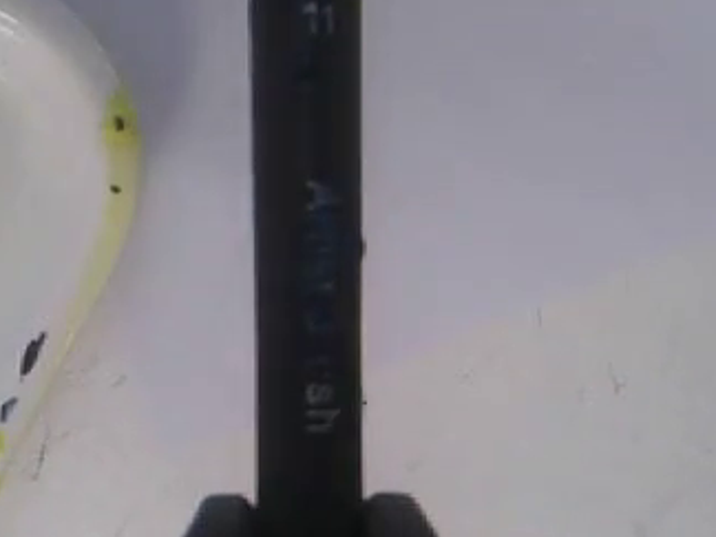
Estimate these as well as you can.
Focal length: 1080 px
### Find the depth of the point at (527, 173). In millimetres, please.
197 millimetres.

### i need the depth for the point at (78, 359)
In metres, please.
0.186 metres.

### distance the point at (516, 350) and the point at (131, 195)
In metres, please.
0.078 metres.

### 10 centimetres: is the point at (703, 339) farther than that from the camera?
Yes.

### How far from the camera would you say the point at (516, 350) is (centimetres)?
20.4 centimetres.

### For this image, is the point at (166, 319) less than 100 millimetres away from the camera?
No.

